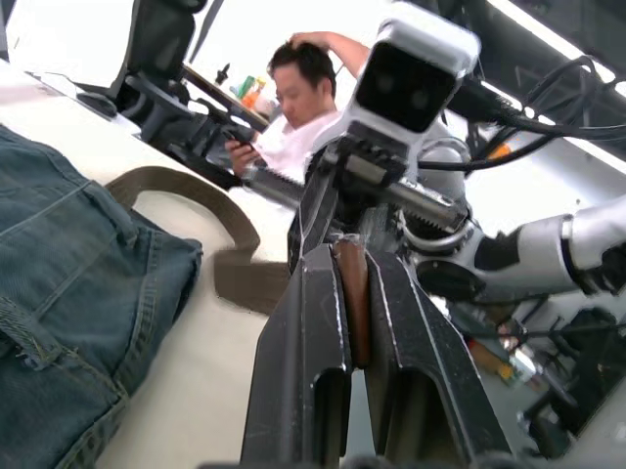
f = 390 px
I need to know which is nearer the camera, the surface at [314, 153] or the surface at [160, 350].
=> surface at [314, 153]
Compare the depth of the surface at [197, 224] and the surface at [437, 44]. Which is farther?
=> surface at [197, 224]
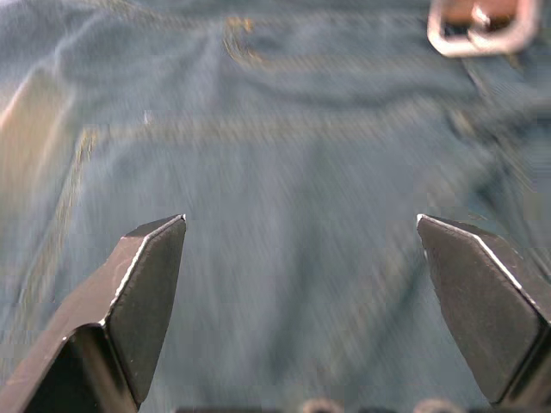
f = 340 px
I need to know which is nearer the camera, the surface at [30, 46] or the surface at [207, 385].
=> surface at [207, 385]
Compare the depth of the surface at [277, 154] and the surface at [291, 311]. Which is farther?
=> surface at [277, 154]
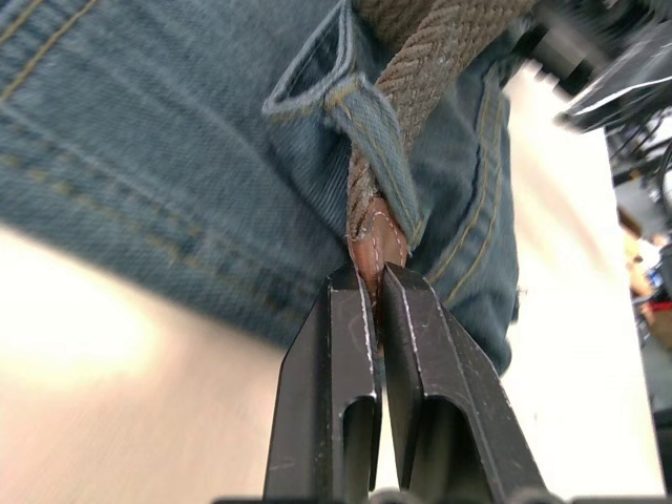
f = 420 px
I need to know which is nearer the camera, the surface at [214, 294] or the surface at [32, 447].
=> surface at [32, 447]
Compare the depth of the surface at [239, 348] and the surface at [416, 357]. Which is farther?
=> surface at [239, 348]
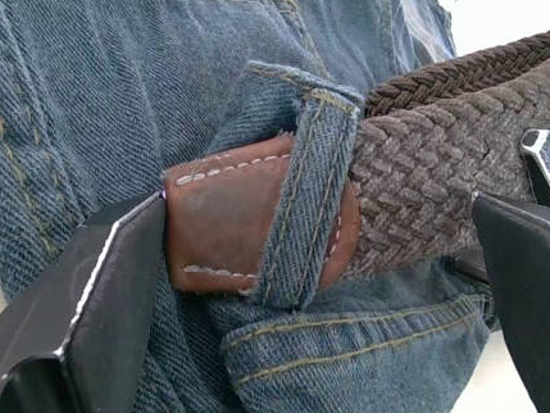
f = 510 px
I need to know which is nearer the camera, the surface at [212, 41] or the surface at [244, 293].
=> surface at [244, 293]
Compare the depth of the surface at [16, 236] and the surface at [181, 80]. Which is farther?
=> surface at [181, 80]
